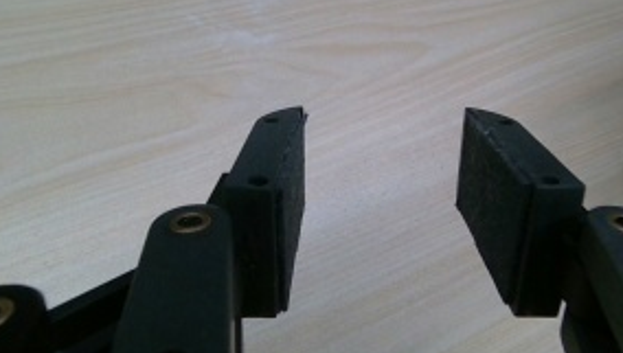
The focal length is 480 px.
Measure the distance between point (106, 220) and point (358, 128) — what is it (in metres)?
0.107

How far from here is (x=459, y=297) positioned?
0.568ft

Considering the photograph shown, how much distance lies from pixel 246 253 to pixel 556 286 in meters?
0.055

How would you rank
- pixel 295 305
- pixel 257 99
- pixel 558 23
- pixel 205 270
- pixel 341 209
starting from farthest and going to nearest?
pixel 558 23 > pixel 257 99 > pixel 341 209 > pixel 295 305 > pixel 205 270

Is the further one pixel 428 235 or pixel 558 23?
pixel 558 23

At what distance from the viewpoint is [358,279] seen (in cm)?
17.4

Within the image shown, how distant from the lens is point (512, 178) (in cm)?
8.1

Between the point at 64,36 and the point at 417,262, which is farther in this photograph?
the point at 64,36

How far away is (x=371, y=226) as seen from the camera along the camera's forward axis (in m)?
0.186

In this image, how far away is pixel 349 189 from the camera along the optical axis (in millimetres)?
195

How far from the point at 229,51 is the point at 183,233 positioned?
173 mm

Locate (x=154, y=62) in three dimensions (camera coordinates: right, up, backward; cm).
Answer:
(-7.2, 5.3, -22.3)

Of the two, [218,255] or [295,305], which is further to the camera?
[295,305]

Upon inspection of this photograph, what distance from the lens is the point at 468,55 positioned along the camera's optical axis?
24.5 cm

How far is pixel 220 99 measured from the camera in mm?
214

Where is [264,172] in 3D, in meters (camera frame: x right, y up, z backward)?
(-0.008, 0.001, -0.084)

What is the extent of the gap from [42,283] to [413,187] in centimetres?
13.8

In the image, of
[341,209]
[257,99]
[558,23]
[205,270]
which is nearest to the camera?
[205,270]

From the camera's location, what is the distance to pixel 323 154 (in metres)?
0.203

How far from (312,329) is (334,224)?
0.041 m

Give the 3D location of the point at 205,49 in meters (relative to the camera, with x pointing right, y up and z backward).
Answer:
(-0.051, 0.061, -0.231)

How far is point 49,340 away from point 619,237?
3.14 inches

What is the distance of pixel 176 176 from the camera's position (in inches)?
7.54
